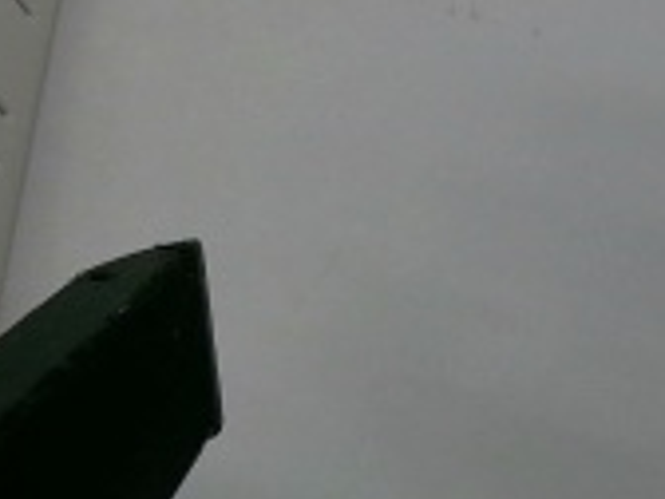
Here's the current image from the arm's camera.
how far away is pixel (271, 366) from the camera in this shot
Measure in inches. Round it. It's roughly 6 inches from the lens.
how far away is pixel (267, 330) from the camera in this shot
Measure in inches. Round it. It's roughly 6 inches from the lens.
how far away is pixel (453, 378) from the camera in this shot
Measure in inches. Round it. It's roughly 5 inches from the lens.
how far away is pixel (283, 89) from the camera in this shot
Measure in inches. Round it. It's roughly 7 inches from the lens.
